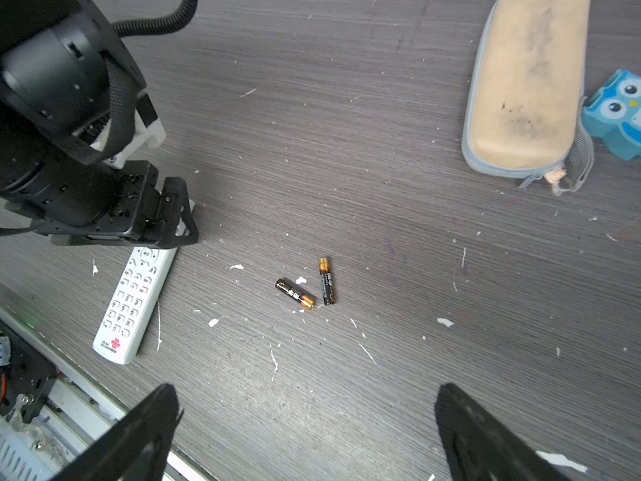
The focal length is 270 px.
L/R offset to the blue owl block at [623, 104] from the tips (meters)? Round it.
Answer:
Right: 0.26 m.
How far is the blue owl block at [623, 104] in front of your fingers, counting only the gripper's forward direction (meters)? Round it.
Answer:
0.18 m.
